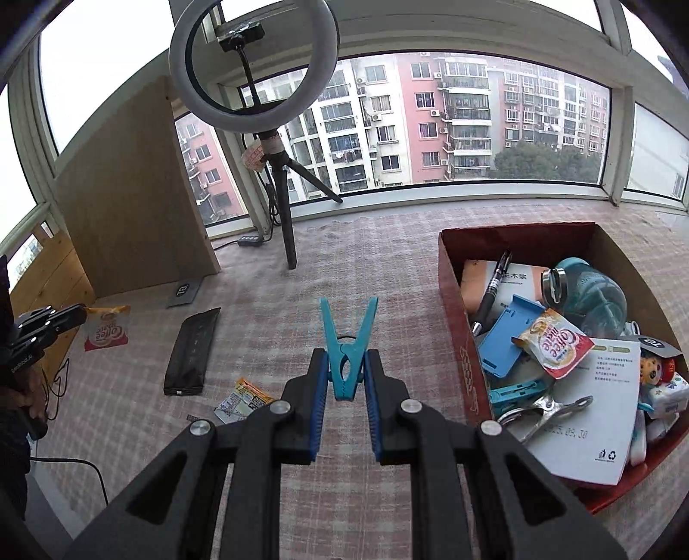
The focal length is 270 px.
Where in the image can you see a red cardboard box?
[457, 328]

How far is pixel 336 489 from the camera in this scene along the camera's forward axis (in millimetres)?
189

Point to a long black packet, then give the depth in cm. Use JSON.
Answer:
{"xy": [191, 351], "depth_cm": 32.6}

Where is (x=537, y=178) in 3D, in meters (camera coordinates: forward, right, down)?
(0.457, 0.446, -0.253)

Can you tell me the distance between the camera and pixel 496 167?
0.463 metres

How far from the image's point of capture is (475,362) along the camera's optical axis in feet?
0.573

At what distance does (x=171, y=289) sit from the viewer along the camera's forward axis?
47.5 cm

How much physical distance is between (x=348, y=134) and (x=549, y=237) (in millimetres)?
395

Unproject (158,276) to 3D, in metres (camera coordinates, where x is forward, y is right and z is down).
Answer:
(0.489, -0.421, -0.024)

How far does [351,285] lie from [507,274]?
0.692 feet

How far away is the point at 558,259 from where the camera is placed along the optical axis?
272 mm

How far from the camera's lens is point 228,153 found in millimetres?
414

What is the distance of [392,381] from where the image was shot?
9.5cm

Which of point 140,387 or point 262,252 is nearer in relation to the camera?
point 140,387

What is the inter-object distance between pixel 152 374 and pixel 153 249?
277mm

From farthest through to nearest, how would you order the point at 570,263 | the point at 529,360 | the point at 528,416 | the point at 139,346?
1. the point at 139,346
2. the point at 570,263
3. the point at 529,360
4. the point at 528,416

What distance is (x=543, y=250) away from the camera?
26.8 centimetres

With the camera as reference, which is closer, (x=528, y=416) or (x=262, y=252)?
(x=528, y=416)

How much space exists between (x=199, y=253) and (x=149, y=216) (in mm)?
142

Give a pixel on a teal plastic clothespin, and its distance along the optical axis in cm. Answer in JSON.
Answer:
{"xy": [348, 349], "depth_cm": 11.9}
